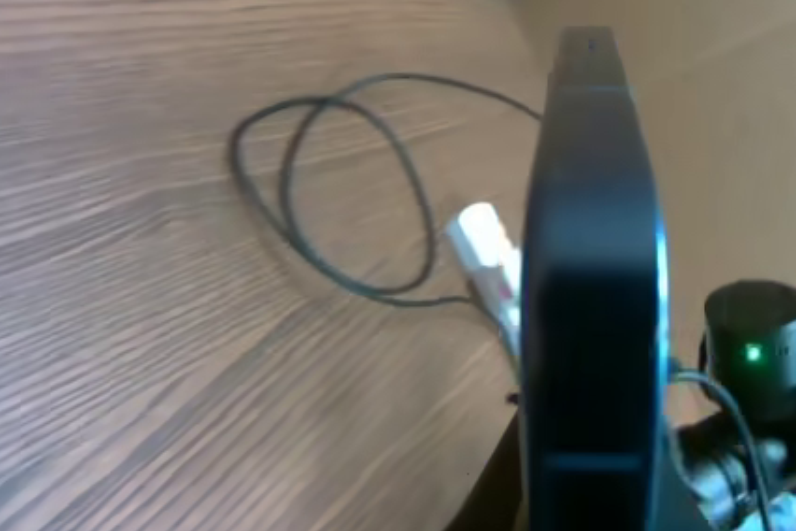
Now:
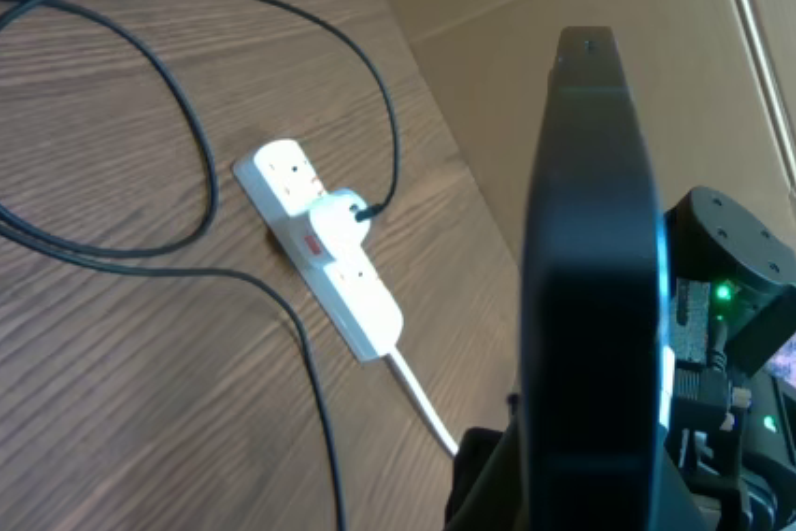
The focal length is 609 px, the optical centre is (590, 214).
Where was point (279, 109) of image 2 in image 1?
[476, 177]
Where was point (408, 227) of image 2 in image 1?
hidden
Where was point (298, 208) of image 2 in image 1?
[491, 260]
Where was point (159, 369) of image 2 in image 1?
[400, 384]
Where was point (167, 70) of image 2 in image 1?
[402, 148]
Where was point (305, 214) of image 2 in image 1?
[498, 265]
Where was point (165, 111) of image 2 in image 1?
[402, 180]
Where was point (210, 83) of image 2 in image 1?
[429, 157]
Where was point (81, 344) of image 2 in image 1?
[353, 358]
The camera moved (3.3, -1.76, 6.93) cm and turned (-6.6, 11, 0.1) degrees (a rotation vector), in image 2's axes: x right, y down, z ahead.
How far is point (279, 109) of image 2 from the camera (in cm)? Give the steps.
Same point in image 1: (476, 177)
Lens distortion: small
Corrected for the turn = (476, 177) rotated by (6.6, -11, -0.1) degrees = (346, 102)
Parallax in x = 346 − 279 = 67 px
Pixels from centre = 346 − 590 = -244 px
Depth = (focal length × move right − pixels from centre × move ahead) / parallax = (609 × 3.3 − (-244) × 6.93) / 67 = (2009.7 − (-1690.92)) / 67 = 3700.62 / 67 = 55.2 cm
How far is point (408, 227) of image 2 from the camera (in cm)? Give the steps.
Same point in image 1: hidden, so can't triangulate
Estimated depth ≈ 69.2 cm
